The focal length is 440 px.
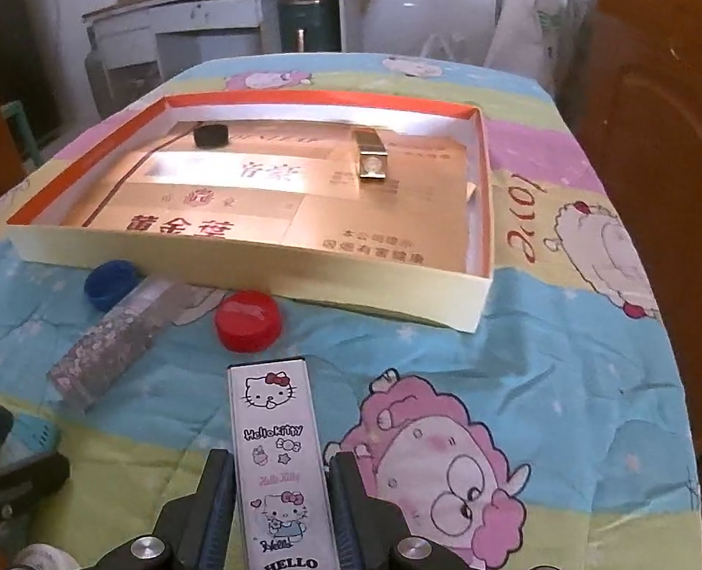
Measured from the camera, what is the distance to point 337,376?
18.2cm

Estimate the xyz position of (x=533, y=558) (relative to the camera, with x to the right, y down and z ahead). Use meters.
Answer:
(0.069, 0.092, 0.125)

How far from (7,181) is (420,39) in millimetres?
1937

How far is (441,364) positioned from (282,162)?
0.644 ft

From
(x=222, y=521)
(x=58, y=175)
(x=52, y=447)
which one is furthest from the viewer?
(x=58, y=175)

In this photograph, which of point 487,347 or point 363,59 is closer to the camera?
point 487,347

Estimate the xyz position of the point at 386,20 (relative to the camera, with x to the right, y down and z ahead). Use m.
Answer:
(0.205, -1.230, 1.786)

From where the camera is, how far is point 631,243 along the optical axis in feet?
0.884

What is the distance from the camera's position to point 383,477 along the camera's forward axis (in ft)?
0.487

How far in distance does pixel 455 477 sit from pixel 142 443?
0.124 metres

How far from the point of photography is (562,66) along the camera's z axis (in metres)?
1.309

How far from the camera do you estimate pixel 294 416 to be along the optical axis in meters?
0.121

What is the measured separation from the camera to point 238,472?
0.108 m

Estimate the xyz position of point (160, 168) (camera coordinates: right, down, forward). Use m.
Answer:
(-0.144, -0.094, 0.313)

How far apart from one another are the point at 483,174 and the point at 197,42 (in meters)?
2.101

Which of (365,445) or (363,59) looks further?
(363,59)

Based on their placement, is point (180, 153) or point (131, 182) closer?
point (131, 182)

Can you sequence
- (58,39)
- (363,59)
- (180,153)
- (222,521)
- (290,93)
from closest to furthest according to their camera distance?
(222,521), (180,153), (290,93), (363,59), (58,39)

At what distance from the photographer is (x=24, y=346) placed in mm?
192

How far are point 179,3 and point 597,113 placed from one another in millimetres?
1568

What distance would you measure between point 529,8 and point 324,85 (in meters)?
1.099

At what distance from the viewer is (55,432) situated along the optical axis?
15.0 centimetres

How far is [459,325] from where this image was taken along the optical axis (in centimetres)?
19.9
